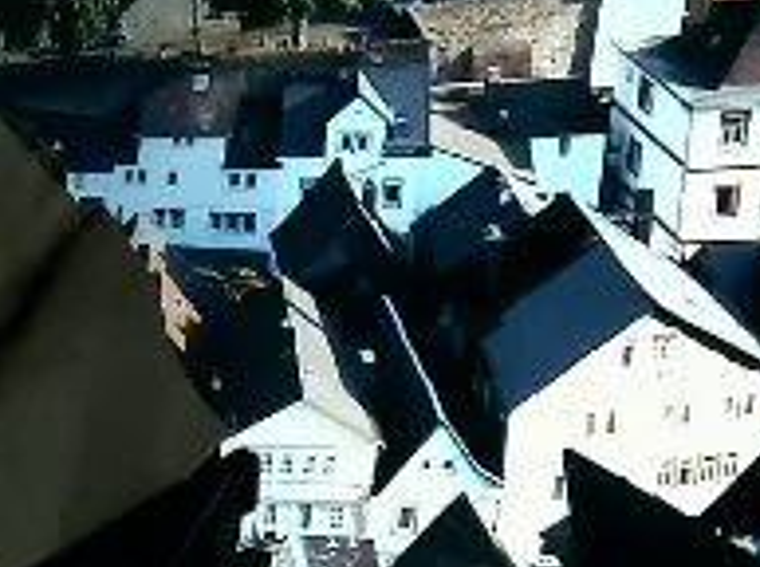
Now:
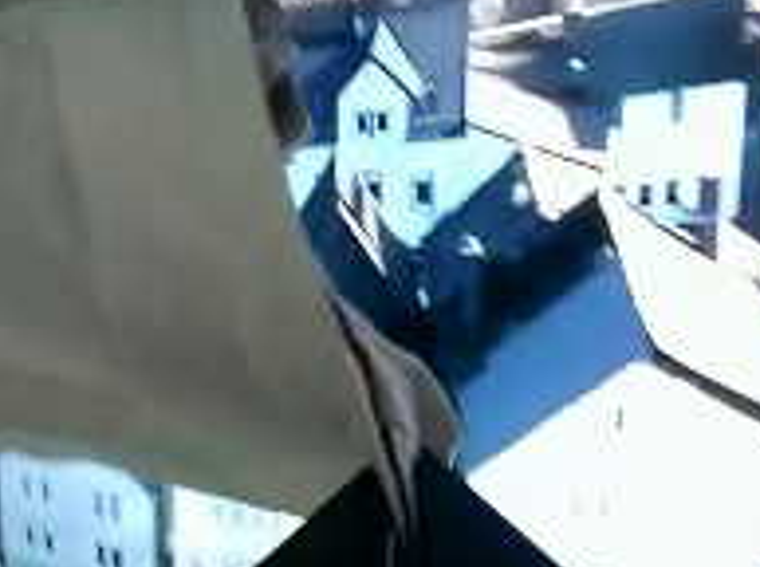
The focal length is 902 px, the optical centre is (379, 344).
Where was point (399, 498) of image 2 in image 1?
on the gripper
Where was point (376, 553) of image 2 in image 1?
on the gripper
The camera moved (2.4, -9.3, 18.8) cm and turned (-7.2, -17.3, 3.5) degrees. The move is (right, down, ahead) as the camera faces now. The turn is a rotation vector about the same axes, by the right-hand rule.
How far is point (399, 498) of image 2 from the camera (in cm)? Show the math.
Match in image 1: it moves with the camera, so can't triangulate
Estimated depth ≈ 14.5 cm
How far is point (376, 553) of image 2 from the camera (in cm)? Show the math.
Match in image 1: it moves with the camera, so can't triangulate
Estimated depth ≈ 12.2 cm
